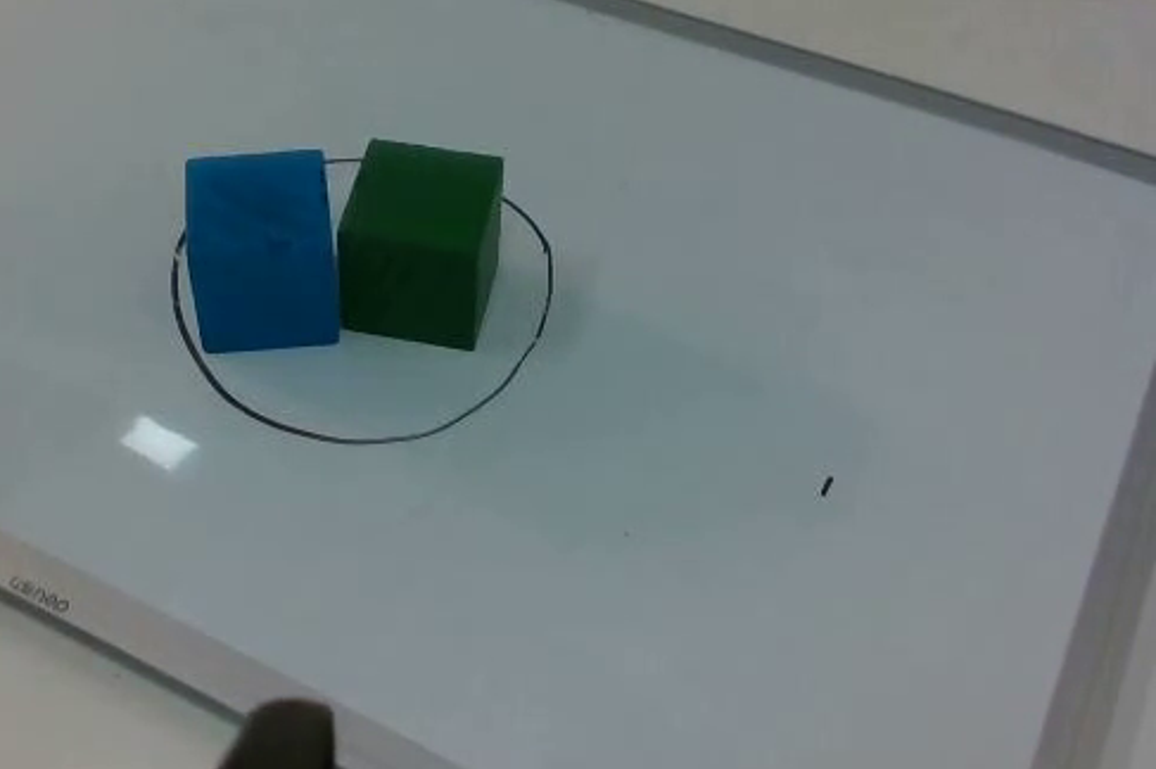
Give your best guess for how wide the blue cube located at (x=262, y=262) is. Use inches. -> approximately 1.9in
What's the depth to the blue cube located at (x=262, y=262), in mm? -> approximately 479mm
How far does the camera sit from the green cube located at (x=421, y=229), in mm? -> approximately 481mm
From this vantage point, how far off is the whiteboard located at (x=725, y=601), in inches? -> approximately 17.6in
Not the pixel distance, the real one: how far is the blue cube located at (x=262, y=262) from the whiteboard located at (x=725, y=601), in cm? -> approximately 18.4cm
